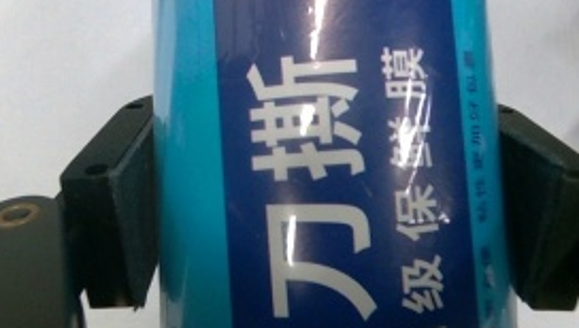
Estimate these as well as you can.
1. Please report how much more distance separates the camera from the point at (563, 82) than from the point at (348, 252).
About 173 mm
2. How far does the camera sit from the tube @ (324, 148)?
About 65 mm
3. In this picture, how far from the camera is the point at (345, 201)?
About 65 mm
4. The tube @ (324, 148) and the point at (279, 277): distance?
About 19 mm
5. Between the point at (563, 82) and the point at (345, 201), how far is it?
About 223 mm
6. what depth is the point at (279, 277) at
About 65 mm
